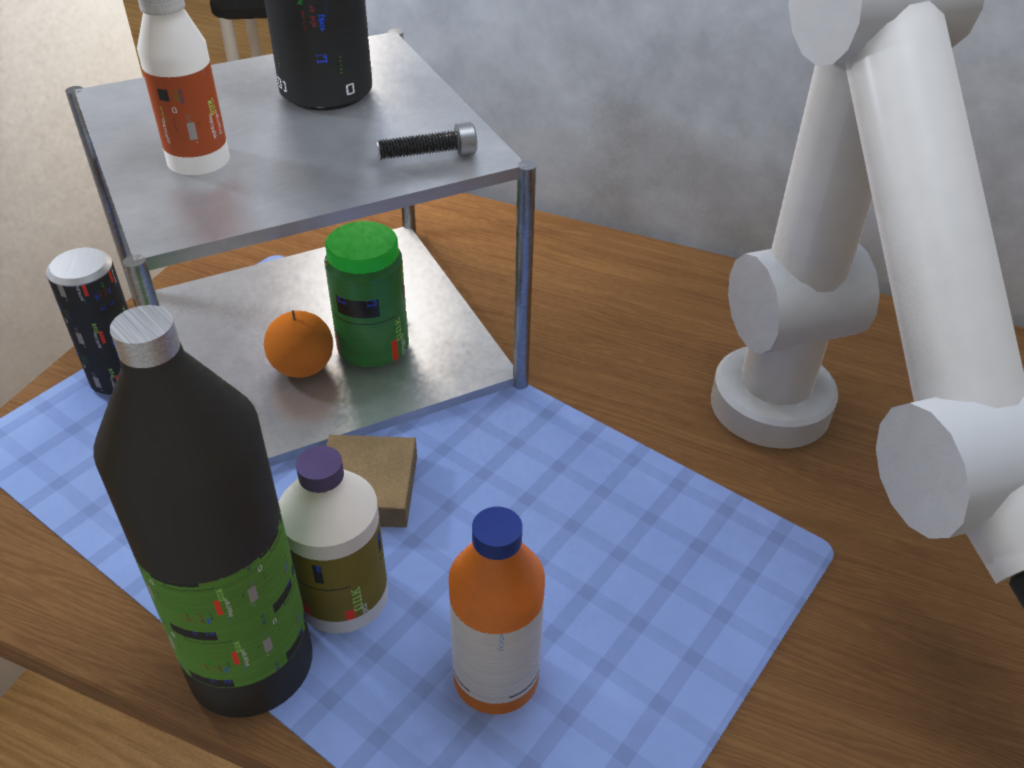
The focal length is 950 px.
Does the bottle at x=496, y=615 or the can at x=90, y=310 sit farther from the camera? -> The can
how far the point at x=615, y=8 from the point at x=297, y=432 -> Around 518 millimeters
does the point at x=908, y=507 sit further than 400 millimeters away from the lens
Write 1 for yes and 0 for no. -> 1
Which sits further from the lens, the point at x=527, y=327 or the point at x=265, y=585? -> The point at x=527, y=327
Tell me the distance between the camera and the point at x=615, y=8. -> Around 939 millimeters
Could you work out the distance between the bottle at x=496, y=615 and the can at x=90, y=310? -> Around 466 millimeters
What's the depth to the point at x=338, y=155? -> Around 745 millimeters
